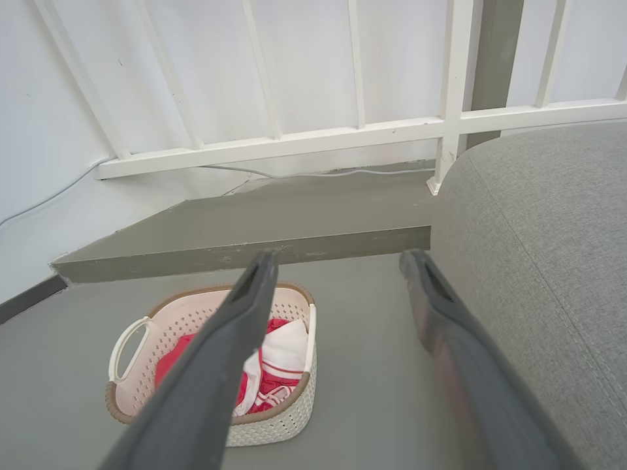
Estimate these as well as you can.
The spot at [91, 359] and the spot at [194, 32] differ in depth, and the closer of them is the spot at [91, 359].
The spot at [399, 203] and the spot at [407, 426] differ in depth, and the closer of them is the spot at [407, 426].
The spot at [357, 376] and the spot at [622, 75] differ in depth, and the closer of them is the spot at [357, 376].
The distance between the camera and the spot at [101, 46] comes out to 27.8 inches.
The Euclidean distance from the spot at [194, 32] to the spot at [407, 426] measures 38.2 inches.
